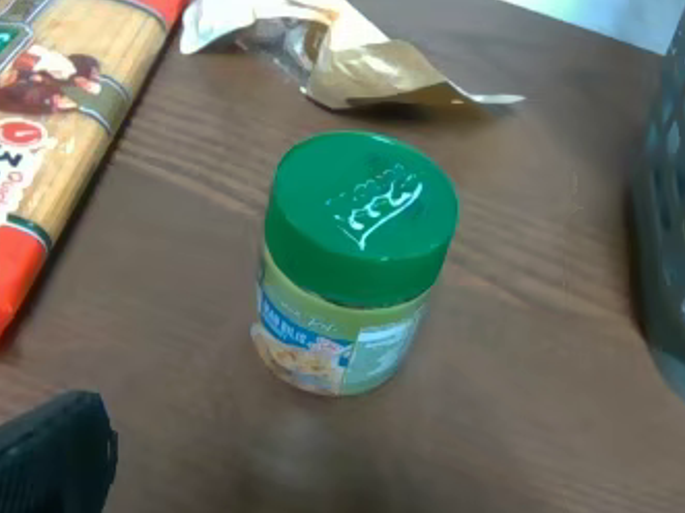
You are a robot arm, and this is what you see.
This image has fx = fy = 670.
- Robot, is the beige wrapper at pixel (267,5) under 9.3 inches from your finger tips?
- no
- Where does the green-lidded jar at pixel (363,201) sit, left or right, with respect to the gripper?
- left
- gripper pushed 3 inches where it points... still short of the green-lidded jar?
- yes
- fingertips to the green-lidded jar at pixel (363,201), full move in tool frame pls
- 0.9 inches to the left, 1.2 inches down and 5.2 inches forward
